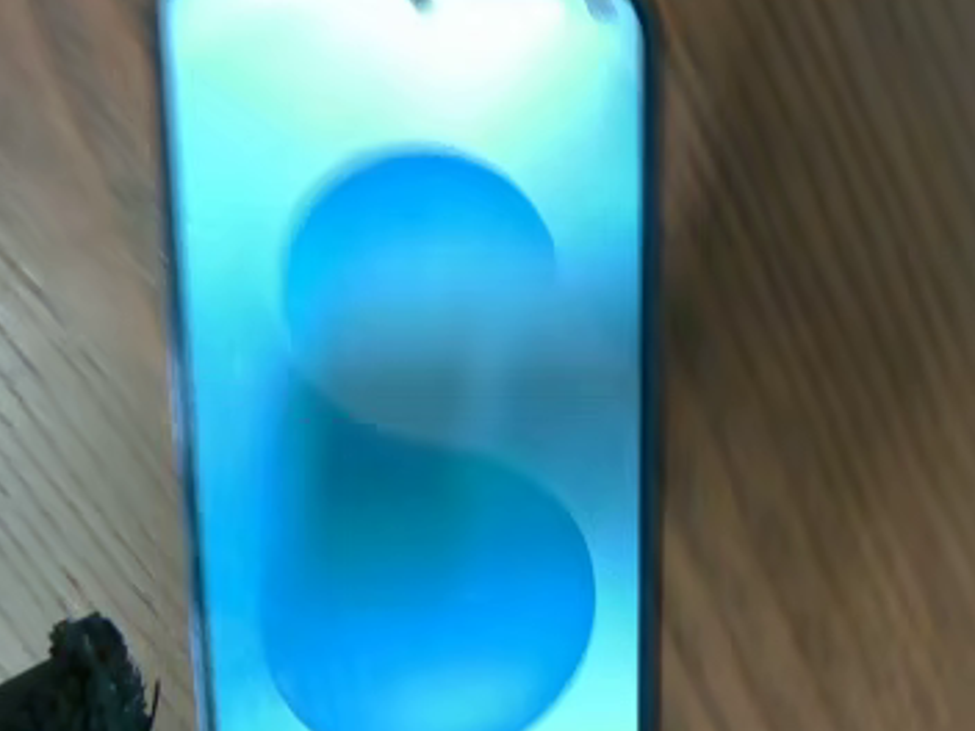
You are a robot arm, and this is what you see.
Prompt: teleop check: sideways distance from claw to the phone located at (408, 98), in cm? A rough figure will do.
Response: left by 2

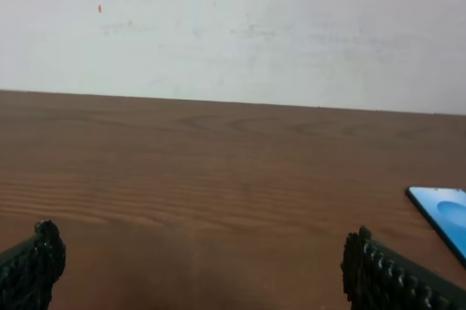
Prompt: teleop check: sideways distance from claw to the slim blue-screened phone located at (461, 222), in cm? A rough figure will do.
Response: right by 30

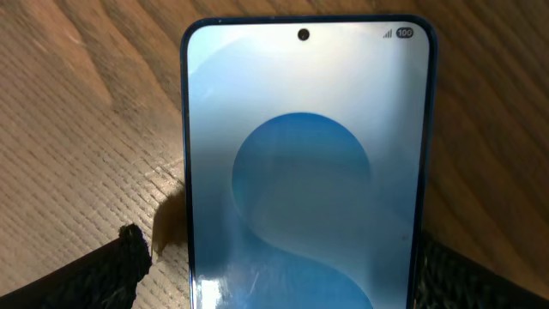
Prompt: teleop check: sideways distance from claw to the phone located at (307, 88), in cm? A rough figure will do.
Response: right by 1

